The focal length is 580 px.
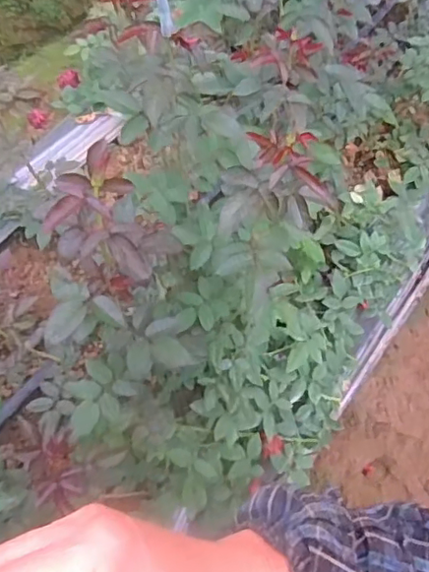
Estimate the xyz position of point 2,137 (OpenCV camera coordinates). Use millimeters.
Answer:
(-376, -264, 1027)

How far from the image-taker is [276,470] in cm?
104.2

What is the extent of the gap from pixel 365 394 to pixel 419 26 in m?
0.867

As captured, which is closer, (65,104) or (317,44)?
(317,44)

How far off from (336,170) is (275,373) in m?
0.386

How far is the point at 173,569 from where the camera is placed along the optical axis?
0.787 ft

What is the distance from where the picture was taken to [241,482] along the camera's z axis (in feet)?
3.361

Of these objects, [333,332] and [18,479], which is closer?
[18,479]

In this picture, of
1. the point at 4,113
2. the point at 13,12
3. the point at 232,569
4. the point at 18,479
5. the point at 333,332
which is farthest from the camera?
the point at 13,12

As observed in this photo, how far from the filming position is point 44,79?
2.001 m

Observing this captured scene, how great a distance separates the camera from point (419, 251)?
1200mm

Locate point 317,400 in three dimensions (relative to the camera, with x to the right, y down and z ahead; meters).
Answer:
(0.191, 0.212, 1.088)

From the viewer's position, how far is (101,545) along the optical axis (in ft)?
0.748

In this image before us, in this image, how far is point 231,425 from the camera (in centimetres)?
99.8

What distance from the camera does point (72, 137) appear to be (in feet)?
4.658

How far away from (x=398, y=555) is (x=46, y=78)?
2035 millimetres

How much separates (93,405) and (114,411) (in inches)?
1.29

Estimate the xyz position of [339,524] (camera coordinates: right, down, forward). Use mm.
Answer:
(57, 109, 269)

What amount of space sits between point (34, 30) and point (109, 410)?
5.266 feet

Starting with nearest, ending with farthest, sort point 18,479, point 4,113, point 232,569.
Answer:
1. point 232,569
2. point 18,479
3. point 4,113

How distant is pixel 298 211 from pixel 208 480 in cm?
57.8

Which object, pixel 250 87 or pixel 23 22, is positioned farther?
pixel 23 22

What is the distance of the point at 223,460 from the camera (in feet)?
3.422
